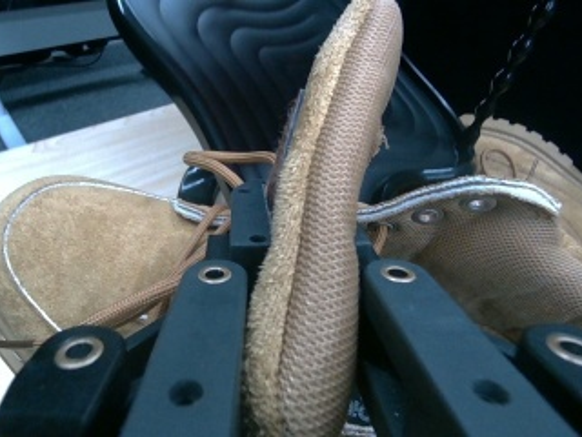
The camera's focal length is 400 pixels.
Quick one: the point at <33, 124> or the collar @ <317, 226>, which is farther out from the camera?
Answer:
the point at <33, 124>
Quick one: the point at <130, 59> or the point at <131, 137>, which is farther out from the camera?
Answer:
the point at <130, 59>
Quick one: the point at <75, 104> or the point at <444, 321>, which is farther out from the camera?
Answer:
the point at <75, 104>
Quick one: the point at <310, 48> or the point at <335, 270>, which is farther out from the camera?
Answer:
the point at <310, 48>
